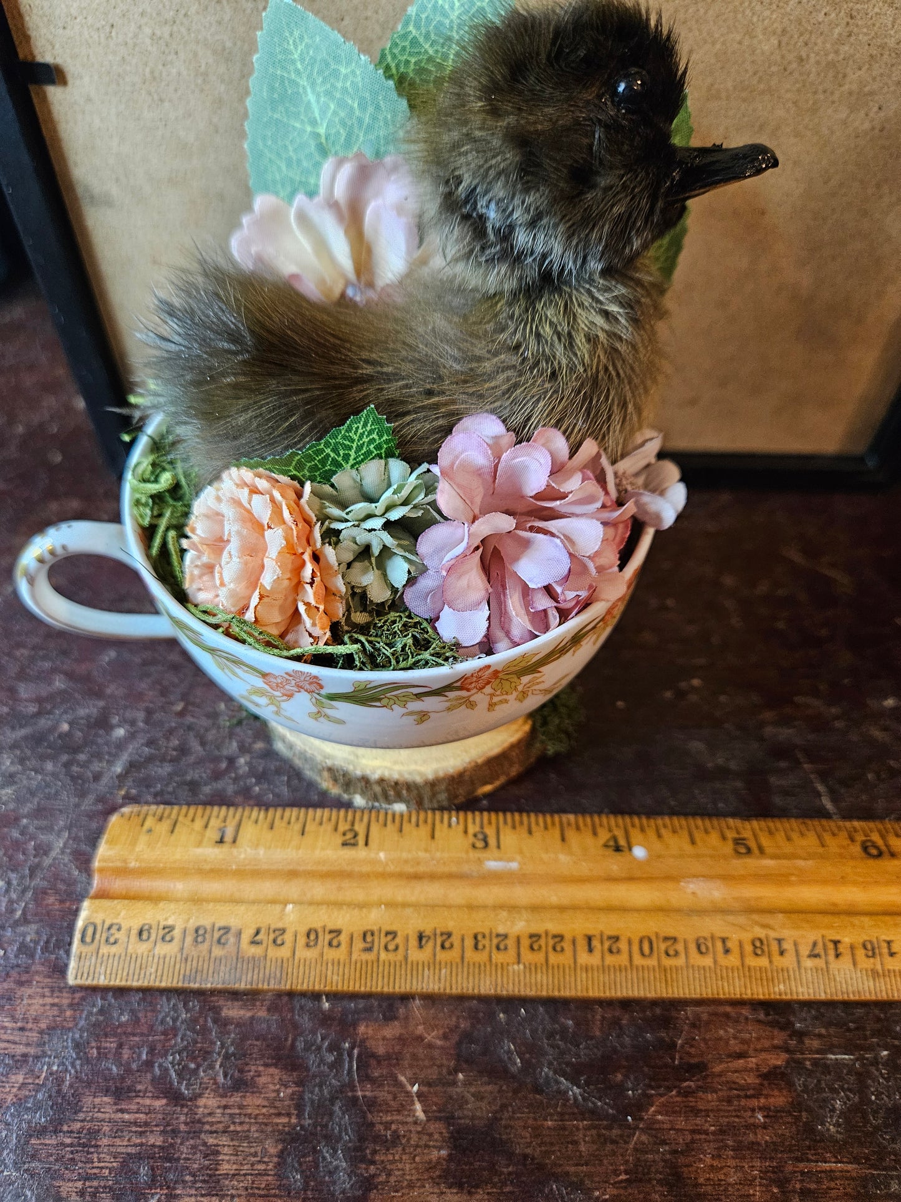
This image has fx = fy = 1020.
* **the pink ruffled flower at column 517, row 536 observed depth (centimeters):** 19
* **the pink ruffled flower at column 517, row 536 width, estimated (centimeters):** 4
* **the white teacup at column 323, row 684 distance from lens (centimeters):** 19
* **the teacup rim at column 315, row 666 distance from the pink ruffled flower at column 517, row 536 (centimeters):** 5
